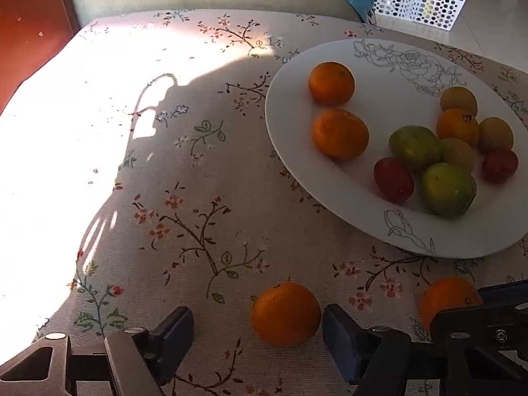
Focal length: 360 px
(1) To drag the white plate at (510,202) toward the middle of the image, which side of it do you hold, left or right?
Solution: Left.
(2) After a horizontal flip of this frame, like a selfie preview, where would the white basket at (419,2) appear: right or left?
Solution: Left.
